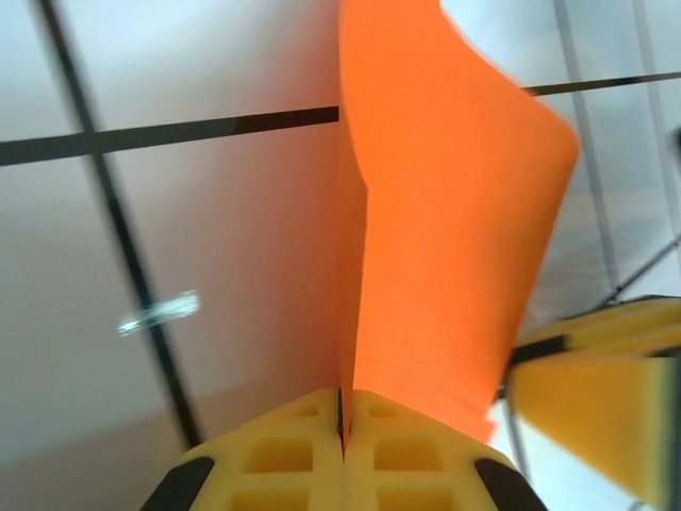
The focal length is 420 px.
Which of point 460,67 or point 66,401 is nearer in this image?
point 66,401

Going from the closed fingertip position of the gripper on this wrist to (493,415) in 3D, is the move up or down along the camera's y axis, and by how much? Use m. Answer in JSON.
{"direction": "down", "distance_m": 0.020}

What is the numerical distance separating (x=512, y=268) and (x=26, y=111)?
0.14 metres

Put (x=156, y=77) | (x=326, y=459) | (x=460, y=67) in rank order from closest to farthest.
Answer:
(x=326, y=459), (x=156, y=77), (x=460, y=67)

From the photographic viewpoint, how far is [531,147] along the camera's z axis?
6.32 inches

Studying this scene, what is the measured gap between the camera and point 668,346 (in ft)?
0.33

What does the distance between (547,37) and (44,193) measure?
197 millimetres

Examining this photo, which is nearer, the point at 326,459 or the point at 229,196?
the point at 326,459

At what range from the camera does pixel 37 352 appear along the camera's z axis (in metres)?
0.07

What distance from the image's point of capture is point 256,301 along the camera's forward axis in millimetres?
95

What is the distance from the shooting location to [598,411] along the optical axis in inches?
4.07

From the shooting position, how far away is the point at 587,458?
0.10 m

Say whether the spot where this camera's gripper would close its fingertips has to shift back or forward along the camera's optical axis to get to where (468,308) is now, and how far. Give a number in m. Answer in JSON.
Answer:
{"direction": "forward", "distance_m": 0.040}

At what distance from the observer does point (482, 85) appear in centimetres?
14.1

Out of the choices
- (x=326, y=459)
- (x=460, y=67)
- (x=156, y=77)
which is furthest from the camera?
(x=460, y=67)

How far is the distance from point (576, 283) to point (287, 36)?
0.15 metres

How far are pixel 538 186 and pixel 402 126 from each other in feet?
0.24

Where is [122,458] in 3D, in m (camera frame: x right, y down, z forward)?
(-0.040, 0.037, 0.078)

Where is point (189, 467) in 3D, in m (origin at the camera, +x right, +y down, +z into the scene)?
(-0.022, 0.030, 0.061)

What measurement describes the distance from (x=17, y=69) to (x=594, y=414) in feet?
0.47

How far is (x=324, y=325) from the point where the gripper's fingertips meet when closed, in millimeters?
22

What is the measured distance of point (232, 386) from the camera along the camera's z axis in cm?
9.1

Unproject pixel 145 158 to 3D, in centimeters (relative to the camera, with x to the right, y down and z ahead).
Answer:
(-3.8, -2.0, 8.3)

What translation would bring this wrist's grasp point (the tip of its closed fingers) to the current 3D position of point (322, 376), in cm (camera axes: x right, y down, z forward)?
(-0.5, -0.5, 1.1)

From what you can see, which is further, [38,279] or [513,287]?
[513,287]

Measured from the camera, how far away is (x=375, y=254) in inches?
4.53
